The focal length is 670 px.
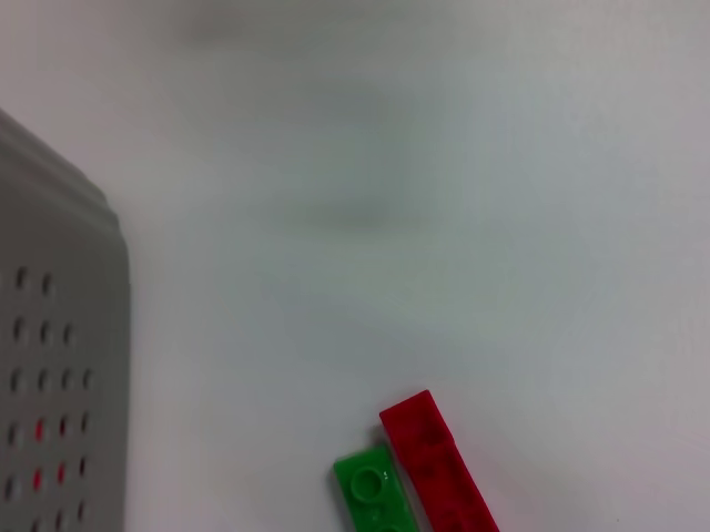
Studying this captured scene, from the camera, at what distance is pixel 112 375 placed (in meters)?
0.17

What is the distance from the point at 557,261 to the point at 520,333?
0.076 ft

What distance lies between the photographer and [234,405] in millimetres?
193

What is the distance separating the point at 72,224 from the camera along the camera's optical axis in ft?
0.51

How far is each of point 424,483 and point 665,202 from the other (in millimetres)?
103

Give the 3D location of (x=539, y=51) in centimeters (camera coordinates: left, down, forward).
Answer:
(-5.6, -6.4, 20.0)

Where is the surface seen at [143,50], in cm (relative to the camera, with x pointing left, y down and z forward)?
(6.2, -6.7, 20.7)

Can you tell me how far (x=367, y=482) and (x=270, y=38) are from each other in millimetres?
132

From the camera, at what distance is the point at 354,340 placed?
7.60 inches

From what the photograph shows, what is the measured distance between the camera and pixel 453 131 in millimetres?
199

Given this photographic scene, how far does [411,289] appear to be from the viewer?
19.4 centimetres

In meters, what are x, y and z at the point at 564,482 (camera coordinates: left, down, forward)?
(-0.059, 0.058, 0.185)

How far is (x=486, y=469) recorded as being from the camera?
186 millimetres

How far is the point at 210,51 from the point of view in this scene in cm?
20.6

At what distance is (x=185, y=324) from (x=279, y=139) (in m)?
0.06

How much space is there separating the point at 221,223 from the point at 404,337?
6.3 centimetres

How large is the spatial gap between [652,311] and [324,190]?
0.323 ft

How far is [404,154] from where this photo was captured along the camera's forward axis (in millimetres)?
199
